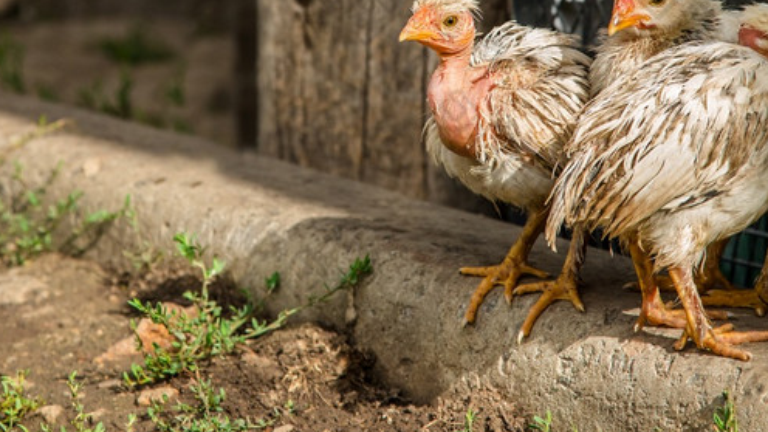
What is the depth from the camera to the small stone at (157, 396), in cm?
391.4
